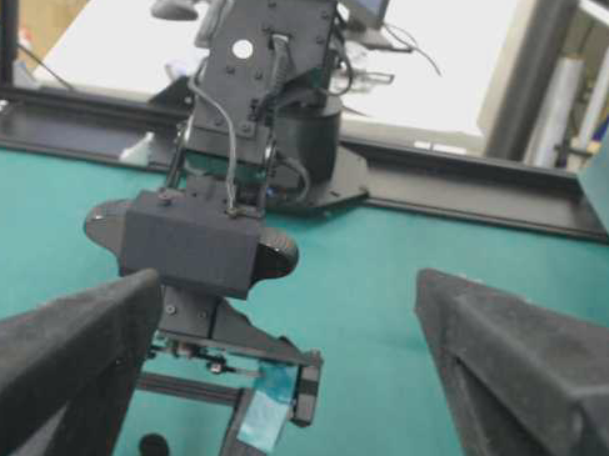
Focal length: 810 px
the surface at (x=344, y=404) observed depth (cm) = 54.1
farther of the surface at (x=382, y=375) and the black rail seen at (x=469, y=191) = black rail seen at (x=469, y=191)
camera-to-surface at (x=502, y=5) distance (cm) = 308.7
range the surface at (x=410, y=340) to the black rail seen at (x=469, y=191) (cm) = 35.0
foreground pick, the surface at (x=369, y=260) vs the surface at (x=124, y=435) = surface at (x=124, y=435)
